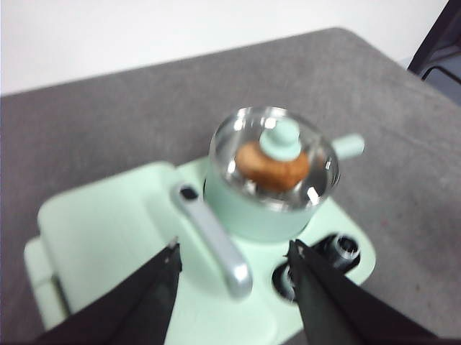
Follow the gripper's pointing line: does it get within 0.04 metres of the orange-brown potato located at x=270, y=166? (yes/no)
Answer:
No
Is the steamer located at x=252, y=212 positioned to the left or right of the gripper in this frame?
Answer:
My answer: right.
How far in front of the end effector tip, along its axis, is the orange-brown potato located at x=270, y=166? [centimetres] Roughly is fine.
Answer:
26 centimetres from the fingertips.
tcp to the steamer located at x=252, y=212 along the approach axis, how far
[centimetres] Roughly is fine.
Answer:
22 centimetres forward.
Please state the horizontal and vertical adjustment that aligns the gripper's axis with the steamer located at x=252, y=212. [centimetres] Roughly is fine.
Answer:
It's 2 centimetres right and 10 centimetres down in the gripper's frame.
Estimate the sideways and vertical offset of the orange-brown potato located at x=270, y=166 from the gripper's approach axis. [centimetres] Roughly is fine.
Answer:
Move 4 centimetres right and 6 centimetres down.
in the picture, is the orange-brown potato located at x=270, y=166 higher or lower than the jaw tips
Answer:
The orange-brown potato located at x=270, y=166 is higher in the picture.
